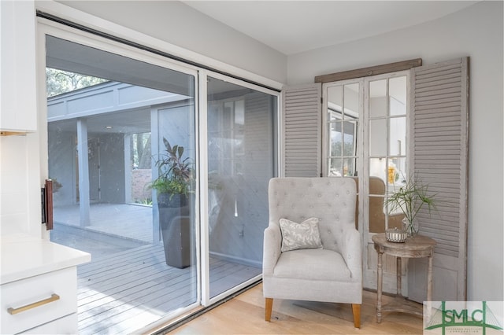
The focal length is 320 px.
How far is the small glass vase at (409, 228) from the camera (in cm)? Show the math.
Endpoints: (408, 219), (408, 236)
Physical span ≈ 13.5 cm
Apparent span = 236 - 219 = 17 px
Distance from the camera = focal length · physical span / apparent span = 320 · 13.5 / 17 = 254.1 cm
